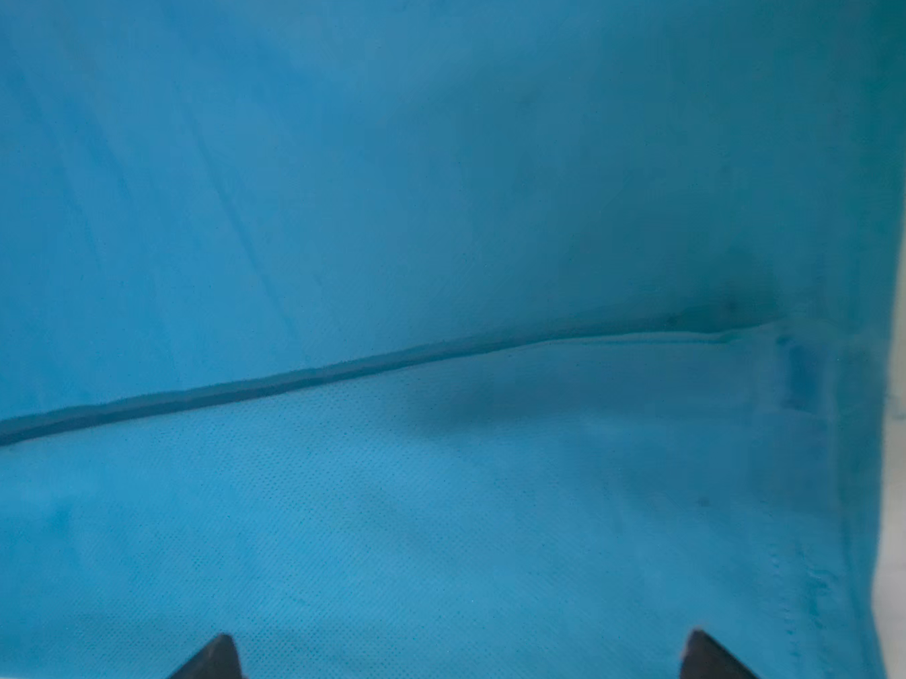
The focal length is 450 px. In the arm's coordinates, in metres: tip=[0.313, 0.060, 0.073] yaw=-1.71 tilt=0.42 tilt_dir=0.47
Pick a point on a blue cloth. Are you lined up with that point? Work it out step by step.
Blue cloth: pixel (456, 538)
Spot straight below the gripper: (497, 540)
Error right in the image: about -0.014 m
Error up in the image: about 0.000 m
Image right, in the arm's axes = (cos(yaw), sin(yaw)) = (cos(-1.71), sin(-1.71)) = (-0.139, -0.990)
Image up, in the arm's axes = (-sin(yaw), cos(yaw)) = (0.990, -0.139)
Move = error right * image right + error up * image up = -0.014 * (-0.139, -0.990) + 0.000 * (0.990, -0.139) = (0.002, 0.014) m
Target = tip + move = (0.313, 0.060) + (0.002, 0.014) = (0.315, 0.074) m
Distance to move = sqrt(0.002^2 + 0.014^2) = 0.014 m
Lined up (within 0.02 m)? 0.014 < 0.02, so yes
